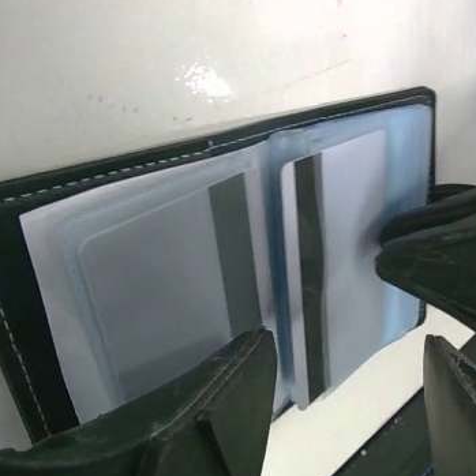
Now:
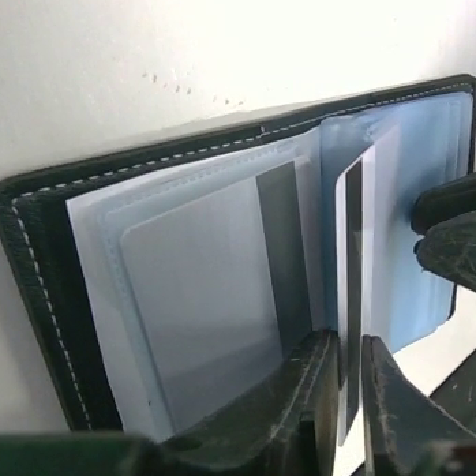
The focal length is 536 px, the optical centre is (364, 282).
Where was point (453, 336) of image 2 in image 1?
hidden
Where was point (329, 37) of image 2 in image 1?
[276, 55]
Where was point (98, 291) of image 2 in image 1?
[50, 297]
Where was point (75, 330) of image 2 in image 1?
[29, 335]
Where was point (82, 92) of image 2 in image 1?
[28, 112]
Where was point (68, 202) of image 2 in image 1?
[22, 216]
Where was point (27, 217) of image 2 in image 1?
out of view
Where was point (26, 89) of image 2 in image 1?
out of view
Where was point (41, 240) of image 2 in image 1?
out of view
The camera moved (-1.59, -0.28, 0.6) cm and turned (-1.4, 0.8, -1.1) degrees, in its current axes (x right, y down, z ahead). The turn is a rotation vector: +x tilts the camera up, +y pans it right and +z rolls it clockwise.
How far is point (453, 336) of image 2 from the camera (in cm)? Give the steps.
In image 1: hidden, so can't triangulate
Depth ≈ 26.3 cm
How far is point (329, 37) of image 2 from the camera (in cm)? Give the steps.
In image 1: (276, 55)
Lens distortion: small
Without the rotation = (276, 55) rotated by (1.4, -0.8, 1.1) degrees = (272, 37)
Parallax in x = 272 − 329 = -57 px
Pixels from centre = 272 − 364 = -92 px
Depth = (focal length × move right − pixels from centre × move ahead) ÷ parallax = (536 × (-1.59) − (-92) × 0.6) ÷ (-57) = (-852.24 − (-55.2)) ÷ (-57) = -797.04 ÷ (-57) = 14.0 cm
